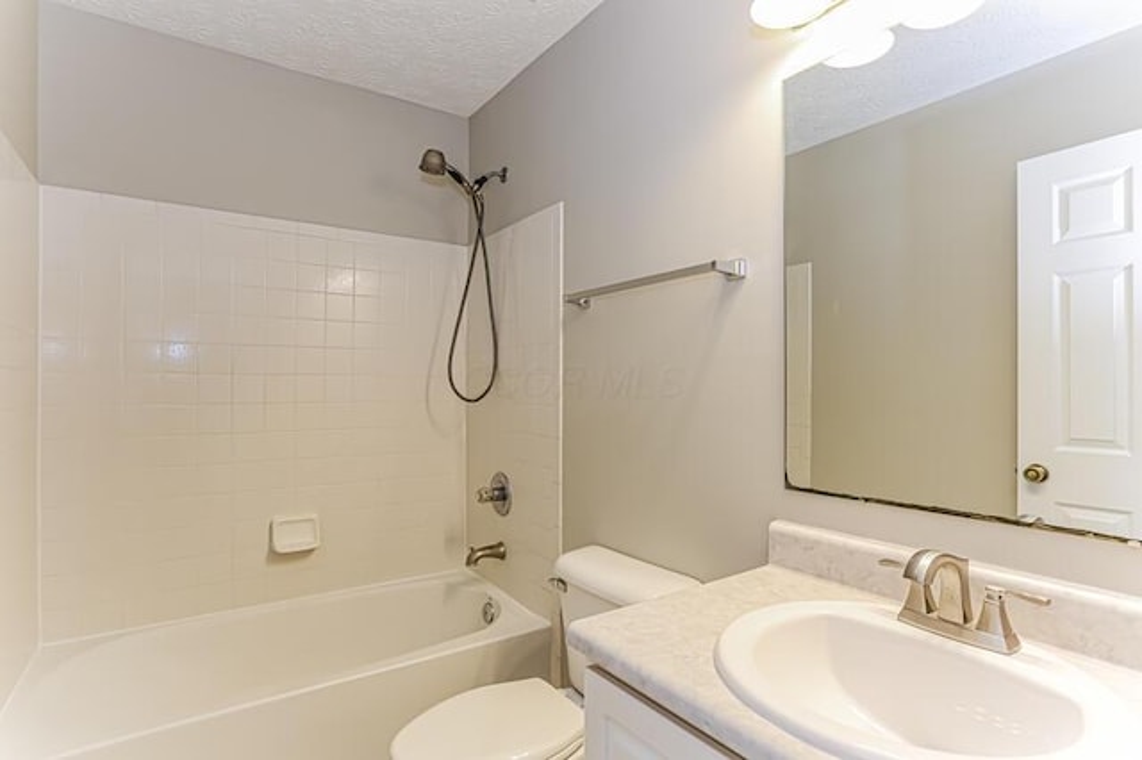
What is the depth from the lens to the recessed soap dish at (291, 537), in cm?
209.6
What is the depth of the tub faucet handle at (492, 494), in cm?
218.4
